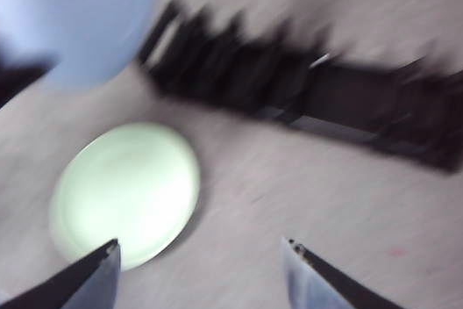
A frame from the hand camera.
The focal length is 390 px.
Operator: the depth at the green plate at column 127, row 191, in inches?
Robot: 21.1 inches.
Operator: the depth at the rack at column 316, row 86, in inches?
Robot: 20.2 inches.
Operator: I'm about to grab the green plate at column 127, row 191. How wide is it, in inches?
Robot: 8.9 inches.
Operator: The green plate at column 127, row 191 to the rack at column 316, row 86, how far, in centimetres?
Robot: 28.5 centimetres.
